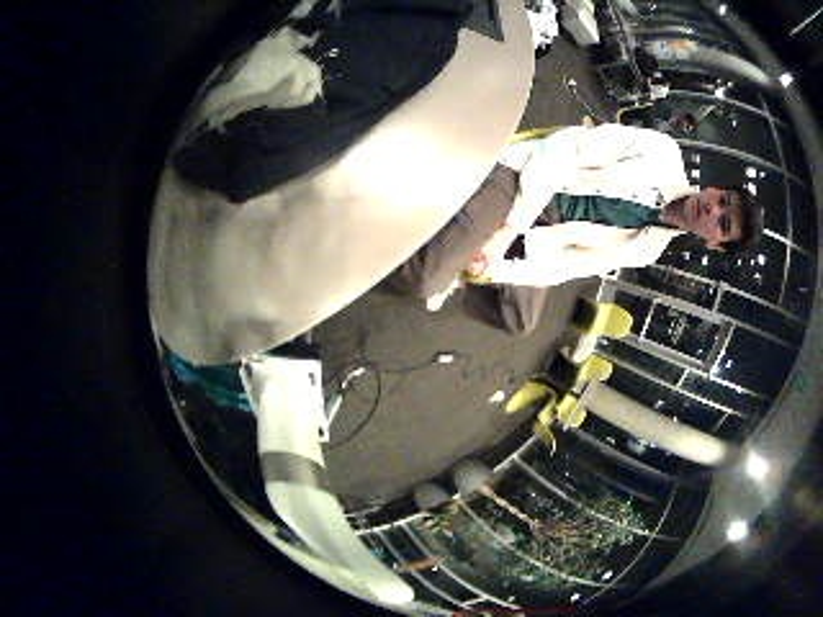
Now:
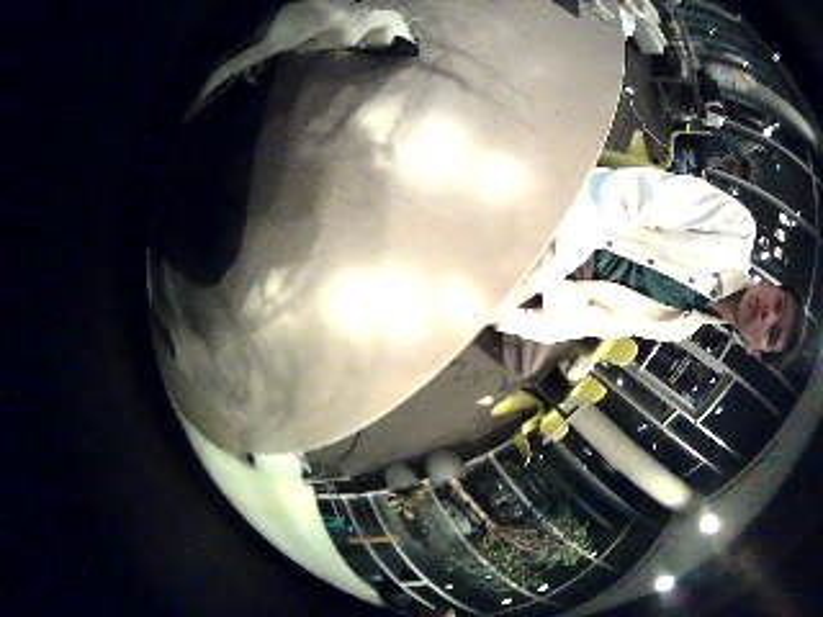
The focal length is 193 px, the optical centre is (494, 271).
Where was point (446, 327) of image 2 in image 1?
[463, 176]
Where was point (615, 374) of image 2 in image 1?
[617, 348]
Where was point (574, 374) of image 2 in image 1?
[578, 356]
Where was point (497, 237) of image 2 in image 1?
[481, 135]
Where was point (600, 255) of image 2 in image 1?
[561, 200]
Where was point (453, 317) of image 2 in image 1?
[466, 170]
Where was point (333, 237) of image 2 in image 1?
[421, 120]
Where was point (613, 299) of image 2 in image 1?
[585, 238]
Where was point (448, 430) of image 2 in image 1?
[467, 436]
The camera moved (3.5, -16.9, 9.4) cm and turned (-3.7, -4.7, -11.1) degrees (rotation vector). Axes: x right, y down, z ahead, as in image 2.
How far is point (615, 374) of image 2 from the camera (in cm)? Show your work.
In image 1: (617, 348)
Lens distortion: too large to triangulate
Depth: about 336.2 cm
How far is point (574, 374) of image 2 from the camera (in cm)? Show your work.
In image 1: (578, 356)
Lens distortion: too large to triangulate
Depth: about 288.9 cm
